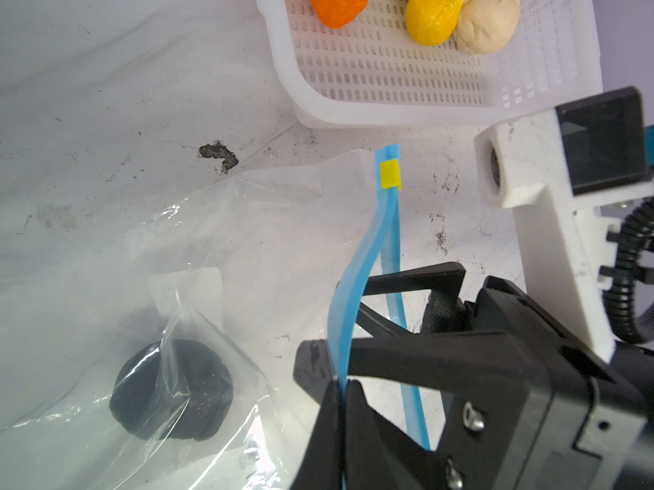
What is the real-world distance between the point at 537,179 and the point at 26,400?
32.6 cm

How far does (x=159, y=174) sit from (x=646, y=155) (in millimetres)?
288

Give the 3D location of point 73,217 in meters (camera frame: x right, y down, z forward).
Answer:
(-0.187, -0.020, 0.218)

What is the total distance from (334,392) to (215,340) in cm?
18.7

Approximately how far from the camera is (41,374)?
20.8cm

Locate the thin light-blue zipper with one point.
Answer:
(378, 237)

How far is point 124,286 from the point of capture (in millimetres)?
226

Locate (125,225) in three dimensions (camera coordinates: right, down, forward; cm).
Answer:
(-15.7, -1.5, 22.8)

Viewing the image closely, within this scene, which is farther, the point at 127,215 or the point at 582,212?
the point at 127,215

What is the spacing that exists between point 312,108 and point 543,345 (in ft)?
0.526

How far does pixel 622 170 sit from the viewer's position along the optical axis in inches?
3.37

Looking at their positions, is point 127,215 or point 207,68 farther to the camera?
point 207,68

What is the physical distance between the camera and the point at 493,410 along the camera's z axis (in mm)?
78

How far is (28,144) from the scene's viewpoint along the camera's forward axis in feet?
0.697

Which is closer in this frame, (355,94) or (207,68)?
(207,68)

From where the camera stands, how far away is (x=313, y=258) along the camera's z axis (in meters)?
0.273

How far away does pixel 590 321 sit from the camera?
93mm

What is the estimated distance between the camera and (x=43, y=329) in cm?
21.0
